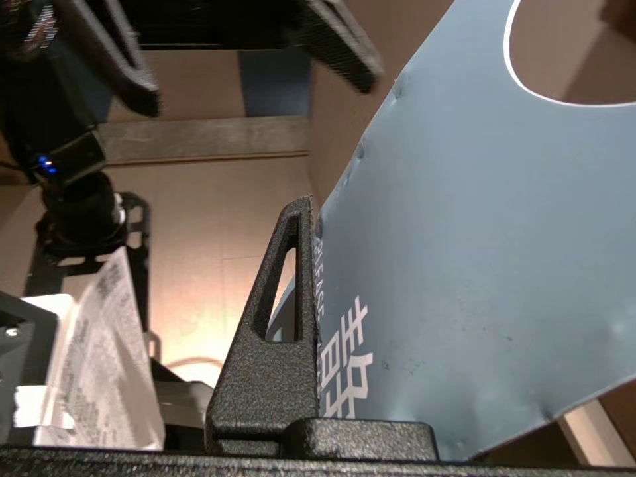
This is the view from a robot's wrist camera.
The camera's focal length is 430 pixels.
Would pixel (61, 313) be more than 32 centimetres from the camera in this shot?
no
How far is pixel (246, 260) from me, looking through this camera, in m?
The depth is 1.197 metres.
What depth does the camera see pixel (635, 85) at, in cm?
It's roughly 32.7 centimetres from the lens.
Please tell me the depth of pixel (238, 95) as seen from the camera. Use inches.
I'd estimate 67.8 inches.
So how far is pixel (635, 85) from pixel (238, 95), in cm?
Around 157.4 centimetres, point to point.
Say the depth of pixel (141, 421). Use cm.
Roughly 39.4 centimetres.
